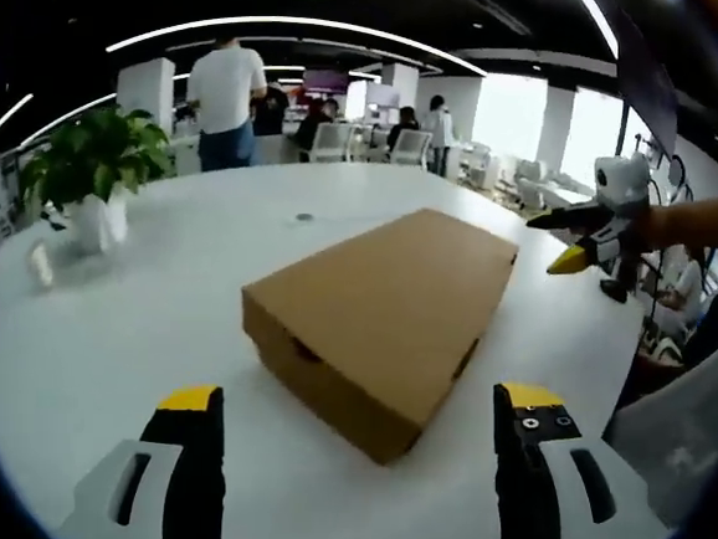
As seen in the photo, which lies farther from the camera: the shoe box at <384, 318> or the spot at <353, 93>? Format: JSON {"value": "spot at <353, 93>"}
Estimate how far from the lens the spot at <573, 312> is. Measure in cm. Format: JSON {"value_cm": 34.1}
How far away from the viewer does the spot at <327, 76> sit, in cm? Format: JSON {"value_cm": 265.2}
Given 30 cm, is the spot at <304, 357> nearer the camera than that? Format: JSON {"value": true}
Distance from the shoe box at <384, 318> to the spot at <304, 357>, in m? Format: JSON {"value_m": 0.058}
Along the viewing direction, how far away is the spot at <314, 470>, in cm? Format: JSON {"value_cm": 15.3}
